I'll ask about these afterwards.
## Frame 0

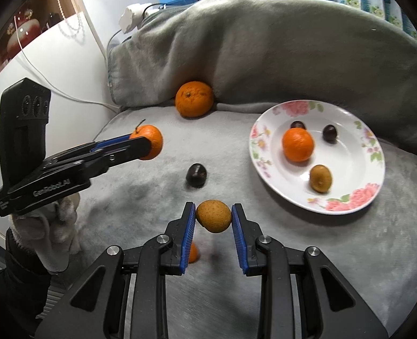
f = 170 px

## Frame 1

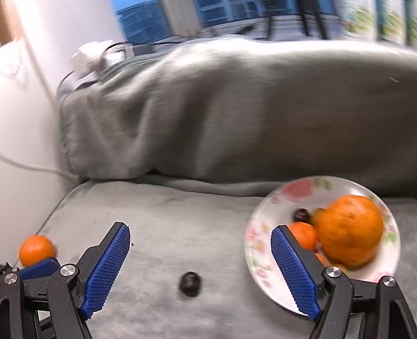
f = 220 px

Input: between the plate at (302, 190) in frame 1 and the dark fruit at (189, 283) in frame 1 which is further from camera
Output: The plate, I'd say.
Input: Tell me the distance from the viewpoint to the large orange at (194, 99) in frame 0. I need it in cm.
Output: The camera is 26.7cm from the large orange at (194, 99) in frame 0.
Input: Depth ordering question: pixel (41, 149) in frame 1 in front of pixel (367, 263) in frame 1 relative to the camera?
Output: no
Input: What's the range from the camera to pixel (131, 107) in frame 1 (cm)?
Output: Estimated at 28.3cm.
